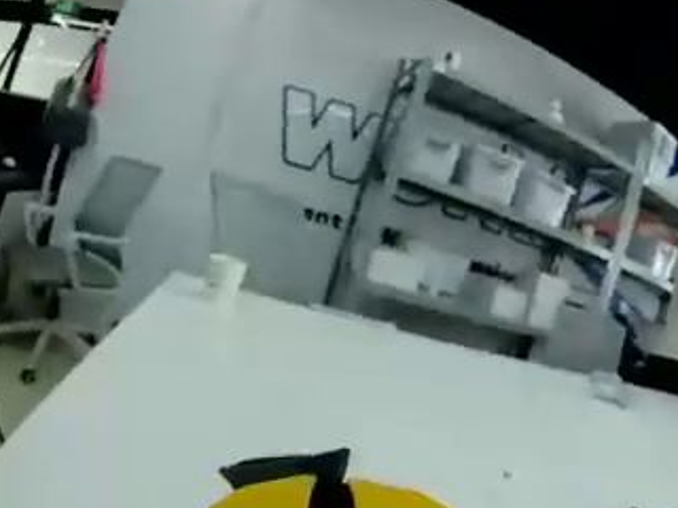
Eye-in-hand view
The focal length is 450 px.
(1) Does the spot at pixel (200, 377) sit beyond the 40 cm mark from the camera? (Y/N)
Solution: Y.
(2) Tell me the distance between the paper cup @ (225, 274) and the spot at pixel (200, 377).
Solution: 32 cm.
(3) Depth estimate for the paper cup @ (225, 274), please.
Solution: 78 cm.
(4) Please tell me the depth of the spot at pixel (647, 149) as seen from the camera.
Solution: 233 cm.
